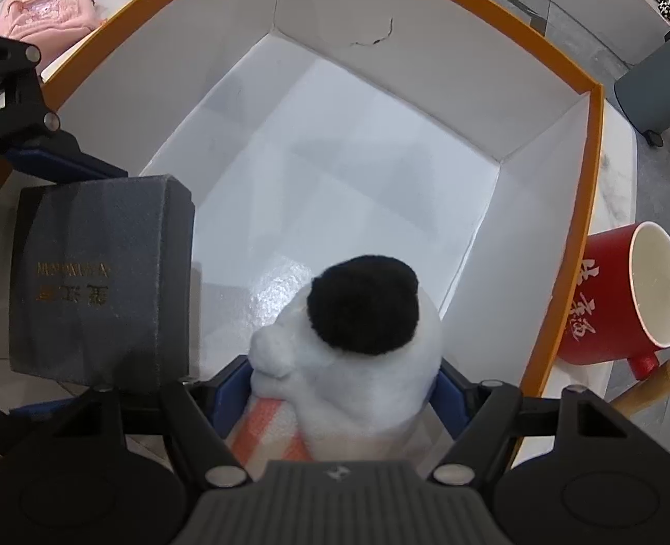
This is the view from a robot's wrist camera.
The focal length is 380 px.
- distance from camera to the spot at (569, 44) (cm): 96.5
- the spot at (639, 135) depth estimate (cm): 94.9
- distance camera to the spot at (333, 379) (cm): 11.5
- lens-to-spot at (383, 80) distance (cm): 25.8
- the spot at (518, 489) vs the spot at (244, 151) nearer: spot at (518, 489)
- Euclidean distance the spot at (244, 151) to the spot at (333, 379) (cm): 17.0
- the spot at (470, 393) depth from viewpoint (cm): 10.0
